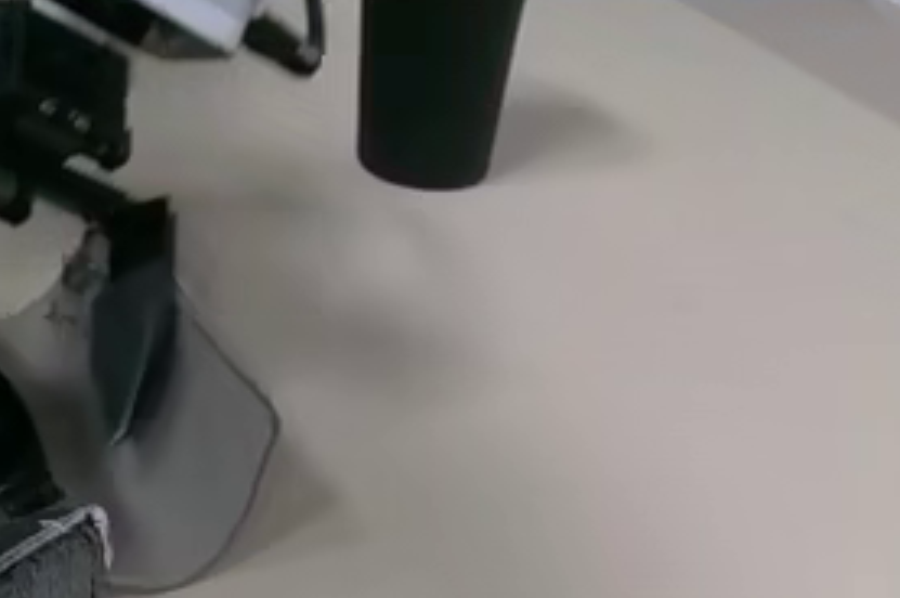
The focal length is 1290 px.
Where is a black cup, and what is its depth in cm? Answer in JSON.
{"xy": [450, 30], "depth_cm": 51.8}
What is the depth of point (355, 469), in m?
0.380
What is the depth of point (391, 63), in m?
0.528
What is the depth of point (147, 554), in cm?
34.1
